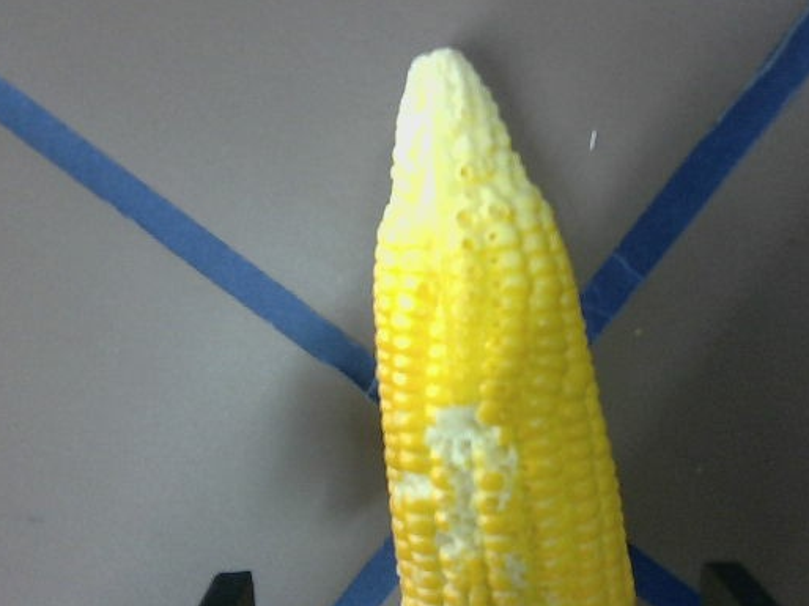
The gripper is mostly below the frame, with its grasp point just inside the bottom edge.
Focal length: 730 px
camera to the corn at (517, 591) distance pls
A rough figure will do.
About 14 centimetres.
